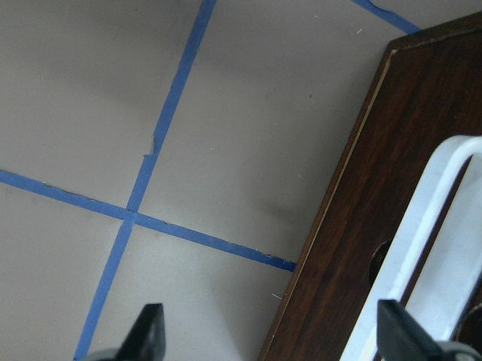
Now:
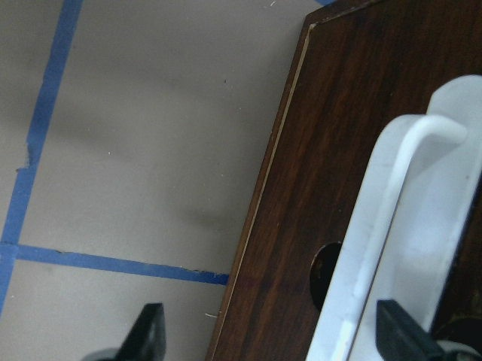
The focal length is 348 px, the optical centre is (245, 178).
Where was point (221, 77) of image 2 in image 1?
[307, 92]
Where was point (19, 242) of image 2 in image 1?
[138, 211]
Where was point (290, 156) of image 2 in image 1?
[362, 164]
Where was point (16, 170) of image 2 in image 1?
[143, 155]
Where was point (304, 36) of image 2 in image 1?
[385, 60]
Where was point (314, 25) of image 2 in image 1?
[395, 50]
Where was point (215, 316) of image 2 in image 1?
[281, 297]
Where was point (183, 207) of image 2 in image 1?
[264, 199]
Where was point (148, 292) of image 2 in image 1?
[228, 268]
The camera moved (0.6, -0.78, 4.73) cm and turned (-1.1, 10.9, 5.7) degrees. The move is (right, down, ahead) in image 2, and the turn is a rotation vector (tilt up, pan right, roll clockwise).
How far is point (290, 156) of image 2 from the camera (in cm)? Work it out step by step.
Same point in image 1: (362, 164)
Lens distortion: small
Corrected for the turn = (362, 164) rotated by (1.1, -10.9, -5.7) degrees = (290, 150)
Parallax in y = 150 - 156 = -6 px, too small to triangulate
Estimated depth ≈ 25.2 cm
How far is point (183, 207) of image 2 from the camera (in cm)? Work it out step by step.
Same point in image 1: (264, 199)
Lens distortion: small
Corrected for the turn = (264, 199) rotated by (1.1, -10.9, -5.7) degrees = (199, 194)
Parallax in x = 199 - 183 = 16 px
Pixels from centre = 199 - 245 = -46 px
Depth = (focal length · move right - pixels from centre · move ahead) / parallax = (348 · 0.6 - (-46) · 4.73) / 16 = (208.8 - (-217.58)) / 16 = 426.38 / 16 = 26.6 cm
